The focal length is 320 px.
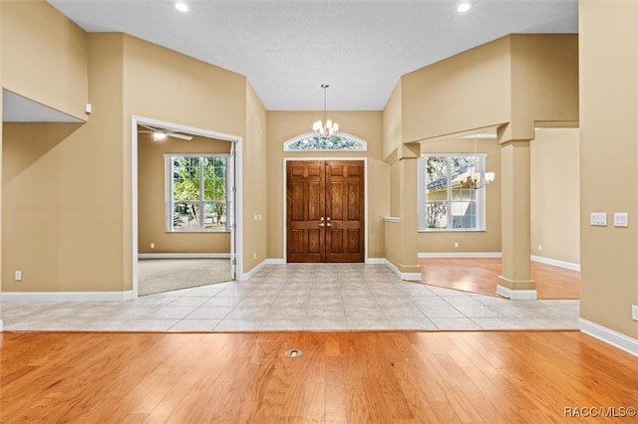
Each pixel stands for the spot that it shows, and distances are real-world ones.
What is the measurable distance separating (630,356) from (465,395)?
1739 mm

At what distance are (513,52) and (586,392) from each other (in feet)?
13.9

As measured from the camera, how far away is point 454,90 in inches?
201

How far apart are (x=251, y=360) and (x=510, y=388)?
1926 mm

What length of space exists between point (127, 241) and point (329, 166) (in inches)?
184

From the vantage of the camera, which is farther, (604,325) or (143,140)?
(143,140)

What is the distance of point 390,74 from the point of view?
579cm

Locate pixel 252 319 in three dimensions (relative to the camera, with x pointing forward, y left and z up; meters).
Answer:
(3.64, 0.75, -1.23)

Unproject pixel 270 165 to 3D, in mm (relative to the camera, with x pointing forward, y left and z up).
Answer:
(7738, 1169, 1120)

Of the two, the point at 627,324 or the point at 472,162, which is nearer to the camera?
the point at 627,324

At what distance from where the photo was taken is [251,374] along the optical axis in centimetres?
241

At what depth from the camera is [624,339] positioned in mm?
2809

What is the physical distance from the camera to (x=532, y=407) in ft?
6.54

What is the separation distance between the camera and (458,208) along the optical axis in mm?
9164

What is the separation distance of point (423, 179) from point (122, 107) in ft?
24.4

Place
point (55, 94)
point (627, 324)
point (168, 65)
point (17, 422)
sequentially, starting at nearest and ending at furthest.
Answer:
point (17, 422), point (627, 324), point (55, 94), point (168, 65)

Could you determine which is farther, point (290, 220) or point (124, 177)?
point (290, 220)

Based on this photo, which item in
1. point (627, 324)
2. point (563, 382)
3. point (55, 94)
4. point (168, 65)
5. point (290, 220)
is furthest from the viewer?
point (290, 220)

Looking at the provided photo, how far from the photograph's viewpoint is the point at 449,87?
17.0 ft

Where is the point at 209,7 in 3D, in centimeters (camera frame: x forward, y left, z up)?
(392, 134, 251)

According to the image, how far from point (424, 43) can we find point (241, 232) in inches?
169

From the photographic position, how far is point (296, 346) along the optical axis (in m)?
2.91

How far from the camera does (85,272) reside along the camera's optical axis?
4.46m
